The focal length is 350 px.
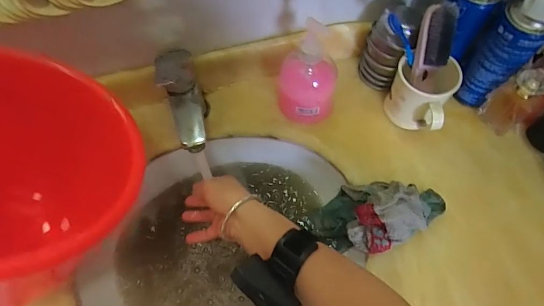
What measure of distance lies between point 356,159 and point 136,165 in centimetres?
31.9

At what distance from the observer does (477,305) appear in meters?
0.43

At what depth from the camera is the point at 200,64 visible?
530mm

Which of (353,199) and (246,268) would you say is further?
(353,199)

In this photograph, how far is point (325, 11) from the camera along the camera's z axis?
51.2 centimetres

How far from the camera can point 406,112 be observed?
50.7 cm

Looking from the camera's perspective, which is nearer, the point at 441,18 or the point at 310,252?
the point at 310,252

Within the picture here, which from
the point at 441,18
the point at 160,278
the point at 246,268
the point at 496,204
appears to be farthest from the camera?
the point at 160,278

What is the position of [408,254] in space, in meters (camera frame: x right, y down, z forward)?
(0.182, 0.135, 0.463)

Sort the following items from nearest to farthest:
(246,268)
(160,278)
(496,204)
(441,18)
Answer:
(246,268)
(441,18)
(496,204)
(160,278)

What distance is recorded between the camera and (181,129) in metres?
0.46

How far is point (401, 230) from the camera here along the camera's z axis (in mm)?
442

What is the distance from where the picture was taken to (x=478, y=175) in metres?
0.50

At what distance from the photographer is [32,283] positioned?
0.40 metres

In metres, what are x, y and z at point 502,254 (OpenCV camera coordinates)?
(0.303, 0.133, 0.459)

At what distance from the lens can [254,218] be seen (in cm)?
39.8

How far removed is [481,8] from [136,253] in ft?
1.97

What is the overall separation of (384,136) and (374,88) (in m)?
0.09

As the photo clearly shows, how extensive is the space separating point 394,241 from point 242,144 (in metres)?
0.29

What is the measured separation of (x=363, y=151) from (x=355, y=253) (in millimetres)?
151

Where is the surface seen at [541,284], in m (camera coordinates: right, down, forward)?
(0.341, 0.167, 0.442)

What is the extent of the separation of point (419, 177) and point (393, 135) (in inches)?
2.85
